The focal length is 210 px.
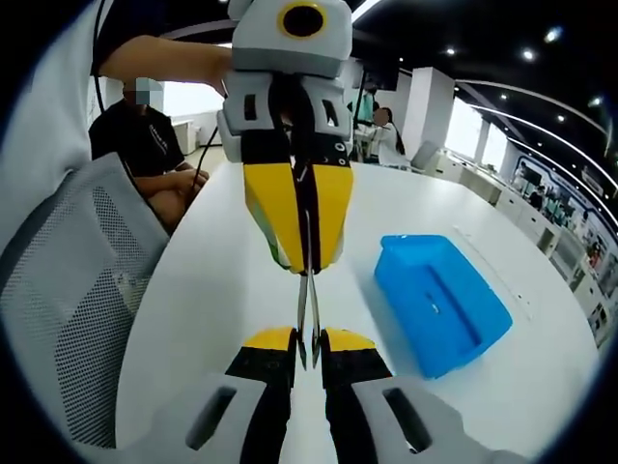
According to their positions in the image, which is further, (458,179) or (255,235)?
(458,179)

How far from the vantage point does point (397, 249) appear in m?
0.238

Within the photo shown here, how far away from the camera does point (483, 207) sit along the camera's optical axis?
0.630 m

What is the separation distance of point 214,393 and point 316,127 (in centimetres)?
12.5

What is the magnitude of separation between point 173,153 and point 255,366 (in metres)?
0.977

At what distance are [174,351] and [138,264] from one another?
0.153 meters

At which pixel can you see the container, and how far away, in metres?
(463, 291), 0.206 metres

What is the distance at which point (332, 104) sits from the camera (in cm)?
10.8

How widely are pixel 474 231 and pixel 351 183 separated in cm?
52.3

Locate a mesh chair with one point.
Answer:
[68,291]

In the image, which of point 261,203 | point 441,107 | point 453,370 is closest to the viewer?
point 261,203

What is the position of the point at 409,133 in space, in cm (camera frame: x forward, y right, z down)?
(357.3, 212.4, -217.5)

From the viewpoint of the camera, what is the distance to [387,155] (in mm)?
1945

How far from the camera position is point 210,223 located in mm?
295

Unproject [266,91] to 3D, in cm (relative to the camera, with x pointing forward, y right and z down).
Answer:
(9.7, -2.6, -8.6)

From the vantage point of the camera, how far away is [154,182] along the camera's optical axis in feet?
1.543

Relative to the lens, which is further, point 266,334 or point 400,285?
point 400,285

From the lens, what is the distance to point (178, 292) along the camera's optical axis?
0.183 m

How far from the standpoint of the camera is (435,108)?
293.4cm
